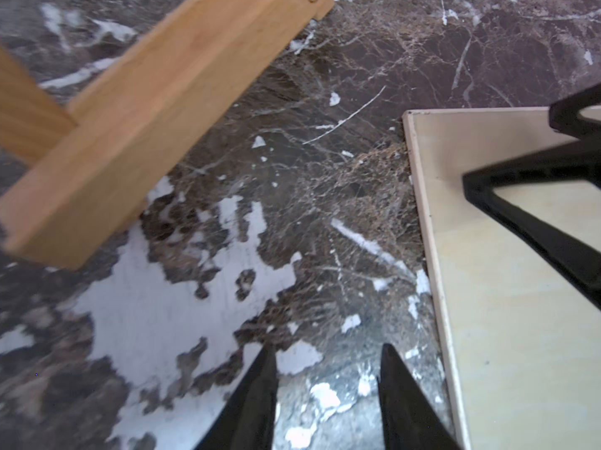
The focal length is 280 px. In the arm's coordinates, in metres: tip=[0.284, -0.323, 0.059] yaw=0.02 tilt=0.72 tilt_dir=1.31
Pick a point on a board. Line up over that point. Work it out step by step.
Board: pixel (556, 382)
Where the gripper would land: (303, 326)
Error right in the image ≈ 0.152 m
Error up in the image ≈ -0.036 m
Image right, in the arm's axes = (cos(yaw), sin(yaw)) = (cos(0.02), sin(0.02)) = (1.000, 0.020)
Image up, in the arm's axes = (-sin(yaw), cos(yaw)) = (-0.020, 1.000)
Move = error right × image right + error up × image up = 0.152 × (1.000, 0.020) + (-0.036) × (-0.020, 1.000) = (0.153, -0.033) m
Target = tip + move = (0.284, -0.323) + (0.153, -0.033) = (0.437, -0.356) m
Distance to move = √(0.153² + (-0.033)²) = 0.157 m
Lined up before moving (within 0.02 m)? 0.157 ≥ 0.02, so no
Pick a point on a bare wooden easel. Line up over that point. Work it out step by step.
Bare wooden easel: pixel (98, 149)
Where the gripper would land: (303, 326)
Error right in the image ≈ -0.076 m
Error up in the image ≈ 0.064 m
Image right, in the arm's axes = (cos(yaw), sin(yaw)) = (cos(0.02), sin(0.02)) = (1.000, 0.020)
Image up, in the arm's axes = (-sin(yaw), cos(yaw)) = (-0.020, 1.000)
Move = error right × image right + error up × image up = -0.076 × (1.000, 0.020) + 0.064 × (-0.020, 1.000) = (-0.077, 0.062) m
Target = tip + move = (0.284, -0.323) + (-0.077, 0.062) = (0.207, -0.261) m
Distance to move = √((-0.077)² + 0.062²) = 0.099 m
Lined up before moving (within 0.02 m)? 0.099 ≥ 0.02, so no
